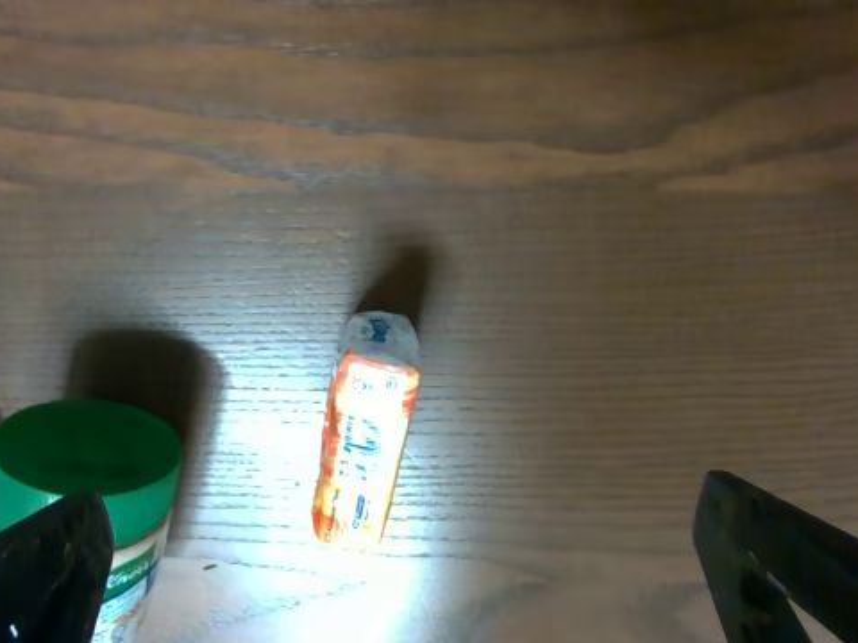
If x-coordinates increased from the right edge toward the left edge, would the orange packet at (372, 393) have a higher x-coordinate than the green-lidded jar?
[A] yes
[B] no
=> [B]
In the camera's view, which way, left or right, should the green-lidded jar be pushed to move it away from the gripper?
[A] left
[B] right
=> [A]
